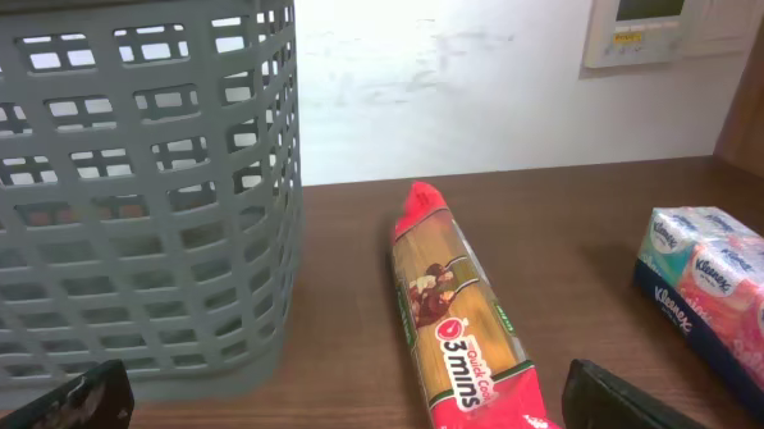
Q: lateral offset of the red-ended spaghetti pack near (465, 339) from the end effector's fingertips. I need it in cm. Round it. Use a full sentence.
Measured sideways from the fingers, the position of the red-ended spaghetti pack near (465, 339) is 7 cm right.
To center the gripper on the tissue pack near (707, 277), go left or right? Use a full sentence.
With the gripper as reference, the tissue pack near (707, 277) sits to the right.
How far is the red-ended spaghetti pack near (465, 339) from where the picture was taken? I need it in cm. Round it. Use a full sentence.
Measured from the camera, the red-ended spaghetti pack near (465, 339) is 27 cm away.
Approach-axis distance from fingertips to the tissue pack near (707, 277), please. I need it in cm. Round it. Use a full sentence.
The gripper's remaining advance to be level with the tissue pack near (707, 277) is 18 cm.
